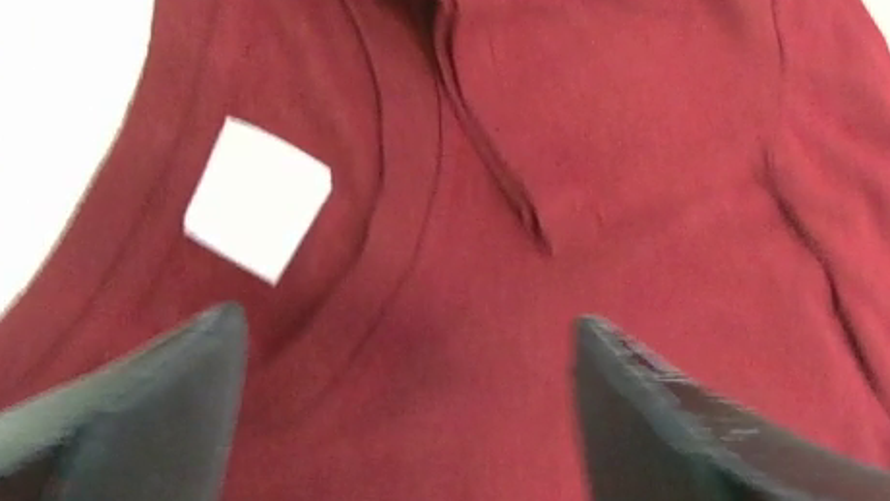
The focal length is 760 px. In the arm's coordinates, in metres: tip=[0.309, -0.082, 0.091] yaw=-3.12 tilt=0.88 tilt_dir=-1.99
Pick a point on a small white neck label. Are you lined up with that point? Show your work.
Small white neck label: at (264, 190)
Going straight down, the gripper lands at: (290, 271)
Offset right in the picture: about -0.008 m
Offset up in the picture: about 0.023 m
Picture right, in the arm's axes = (cos(yaw), sin(yaw)) = (cos(-3.12), sin(-3.12)) = (-1.000, -0.022)
Picture up, in the arm's axes = (-sin(yaw), cos(yaw)) = (0.022, -1.000)
Move = offset right * picture right + offset up * picture up = -0.008 * (-1.000, -0.022) + 0.023 * (0.022, -1.000) = (0.009, -0.023) m
Target = tip + move = (0.309, -0.082) + (0.009, -0.023) = (0.318, -0.105) m
Distance to move = sqrt(0.009^2 + (-0.023)^2) = 0.025 m
Lined up (within 0.02 m)? 0.025 >= 0.02, so no
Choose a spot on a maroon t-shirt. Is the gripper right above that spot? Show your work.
Maroon t-shirt: at (550, 10)
Going straight down, the gripper lands at: (290, 271)
Offset right in the picture: about 0.085 m
Offset up in the picture: about 0.080 m
Picture right, in the arm's axes = (cos(yaw), sin(yaw)) = (cos(-3.12), sin(-3.12)) = (-1.000, -0.022)
Picture up, in the arm's axes = (-sin(yaw), cos(yaw)) = (0.022, -1.000)
Move = offset right * picture right + offset up * picture up = 0.085 * (-1.000, -0.022) + 0.080 * (0.022, -1.000) = (-0.083, -0.082) m
Target = tip + move = (0.309, -0.082) + (-0.083, -0.082) = (0.226, -0.164) m
Distance to move = sqrt((-0.083)^2 + (-0.082)^2) = 0.117 m
Lined up (within 0.02 m)? 0.117 >= 0.02, so no
